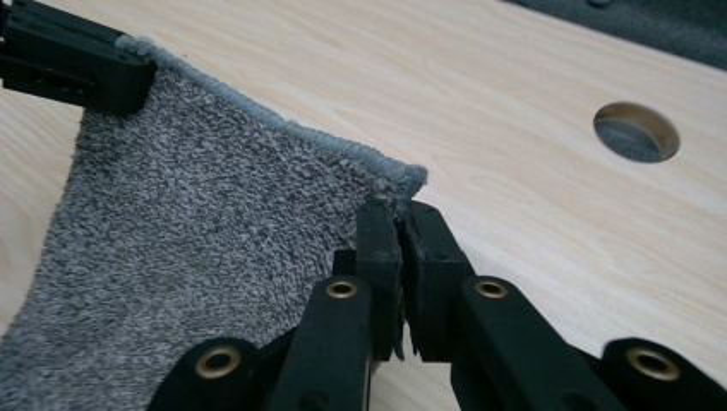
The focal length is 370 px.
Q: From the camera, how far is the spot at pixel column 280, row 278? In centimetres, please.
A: About 11.7 centimetres
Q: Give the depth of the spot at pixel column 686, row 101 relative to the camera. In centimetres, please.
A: About 24.6 centimetres
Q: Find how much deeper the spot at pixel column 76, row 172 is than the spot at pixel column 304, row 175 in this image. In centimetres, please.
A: About 3.9 centimetres
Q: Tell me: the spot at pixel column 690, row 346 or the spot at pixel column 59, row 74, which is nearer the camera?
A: The spot at pixel column 59, row 74
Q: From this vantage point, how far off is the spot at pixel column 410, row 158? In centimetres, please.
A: About 23.1 centimetres
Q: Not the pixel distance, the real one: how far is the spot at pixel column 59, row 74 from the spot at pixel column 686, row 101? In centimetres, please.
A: About 33.9 centimetres
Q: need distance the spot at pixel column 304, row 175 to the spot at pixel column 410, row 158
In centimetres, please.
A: About 14.0 centimetres
